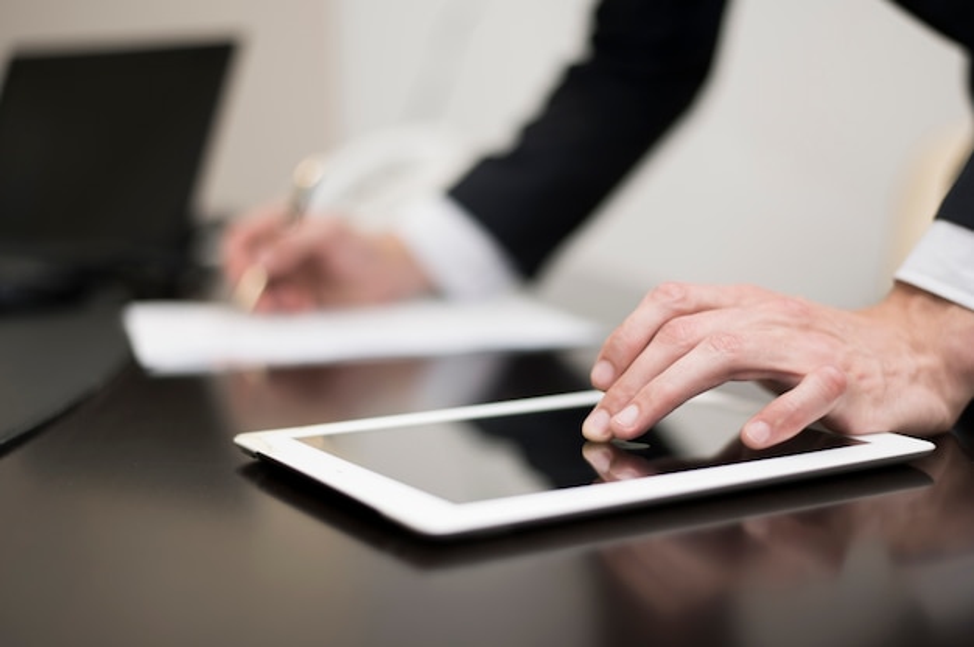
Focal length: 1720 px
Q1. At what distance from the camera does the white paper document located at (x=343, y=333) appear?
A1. Roughly 1.127 m from the viewpoint.

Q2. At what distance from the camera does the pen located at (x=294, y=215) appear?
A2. Roughly 1.298 m from the viewpoint.

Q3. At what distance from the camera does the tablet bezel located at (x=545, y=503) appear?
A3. Roughly 0.650 m from the viewpoint.

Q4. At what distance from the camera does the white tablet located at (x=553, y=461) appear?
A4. Roughly 0.704 m from the viewpoint.

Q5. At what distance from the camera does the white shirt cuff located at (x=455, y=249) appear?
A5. Roughly 1.302 m from the viewpoint.

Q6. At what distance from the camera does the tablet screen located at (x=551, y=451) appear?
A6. Roughly 0.720 m from the viewpoint.

